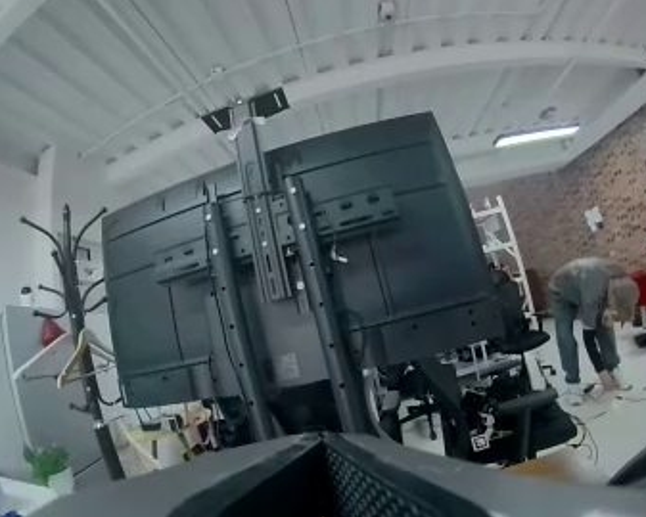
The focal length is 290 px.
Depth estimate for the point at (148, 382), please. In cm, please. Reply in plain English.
Seen from the camera, the point at (148, 382) lies at a depth of 71.8 cm.
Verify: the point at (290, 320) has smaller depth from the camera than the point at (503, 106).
Yes.
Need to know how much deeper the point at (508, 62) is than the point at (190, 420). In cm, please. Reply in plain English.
The point at (508, 62) is farther from the camera than the point at (190, 420) by 44.4 cm.
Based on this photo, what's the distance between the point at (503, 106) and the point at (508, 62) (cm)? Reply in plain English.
From the point at (503, 106) to the point at (508, 62) it is 104.3 cm.
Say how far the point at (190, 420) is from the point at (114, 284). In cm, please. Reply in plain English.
The straight-line distance between the point at (190, 420) and the point at (114, 284) is 102.0 cm.
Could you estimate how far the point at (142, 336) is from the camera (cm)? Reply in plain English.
The camera's distance to the point at (142, 336) comes out to 76.5 cm.
